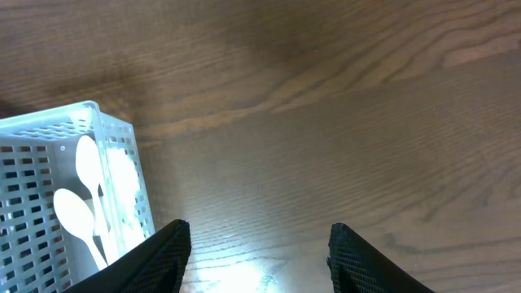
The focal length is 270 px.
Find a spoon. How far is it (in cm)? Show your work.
Pixel: (73, 212)
Edge pixels: (73, 235), (93, 219)
Apparent span = √((93 - 73)² + (235 - 219)²) = 26 px
Physical span ≈ 2.8 cm
Distance from the camera = focal length · physical span / apparent span = 270 · 2.8 / 26 = 29.1 cm
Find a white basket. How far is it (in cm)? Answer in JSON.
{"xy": [47, 261], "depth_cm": 28.7}
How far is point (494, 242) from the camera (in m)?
0.323
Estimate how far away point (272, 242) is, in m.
0.323
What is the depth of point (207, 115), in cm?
32.7
